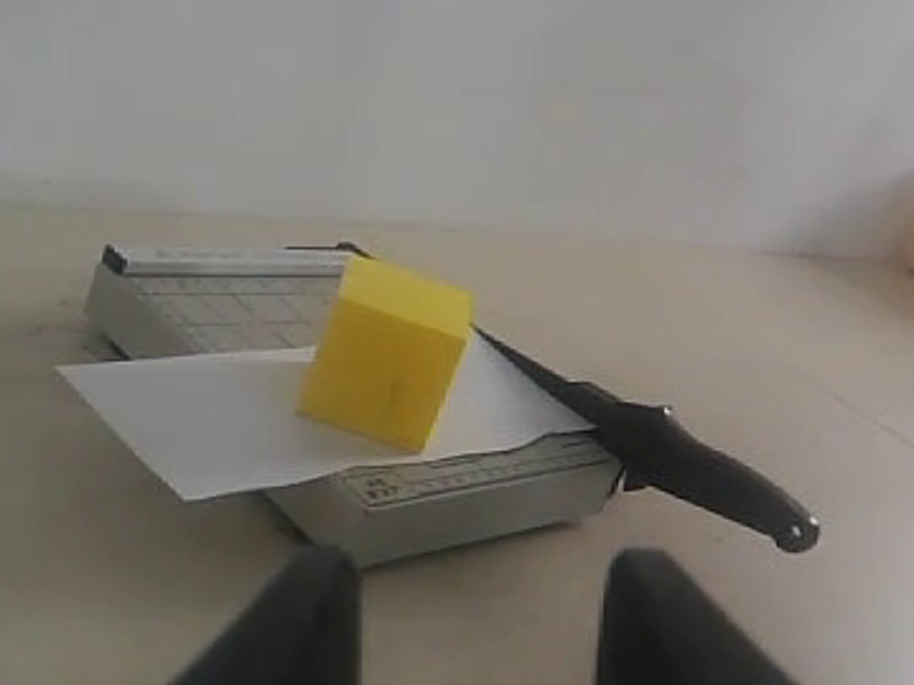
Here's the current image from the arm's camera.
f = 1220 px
Query: In this picture, how far from the camera is the yellow cube? Report lengths in centimetres. Leave out the unit.
Result: 53.3
Query: Can I get the width of the yellow cube? Report lengths in centimetres. Leave out the unit.
Result: 6.0
Query: What is the depth value of the paper? Report lengths in centimetres. Leave out the unit.
Result: 51.7
